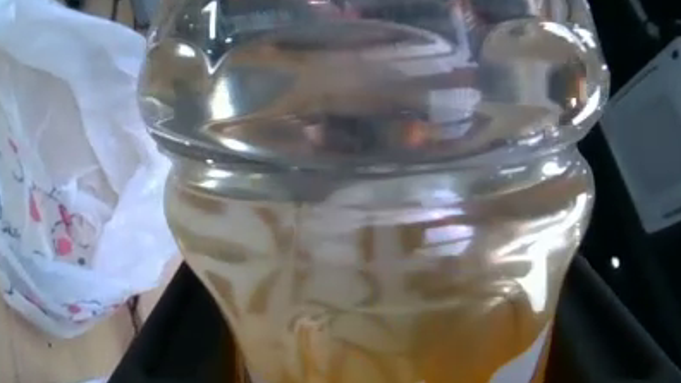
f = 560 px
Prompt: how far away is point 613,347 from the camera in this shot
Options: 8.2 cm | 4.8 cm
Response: 8.2 cm

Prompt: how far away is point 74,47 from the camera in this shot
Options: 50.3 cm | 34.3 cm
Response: 50.3 cm

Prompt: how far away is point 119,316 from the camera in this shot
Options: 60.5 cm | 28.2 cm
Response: 60.5 cm

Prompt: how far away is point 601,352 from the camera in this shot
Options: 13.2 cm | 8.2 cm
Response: 8.2 cm

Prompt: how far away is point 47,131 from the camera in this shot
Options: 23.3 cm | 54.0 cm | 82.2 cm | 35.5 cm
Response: 54.0 cm

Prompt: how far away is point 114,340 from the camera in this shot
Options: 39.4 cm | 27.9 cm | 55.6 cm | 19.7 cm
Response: 55.6 cm

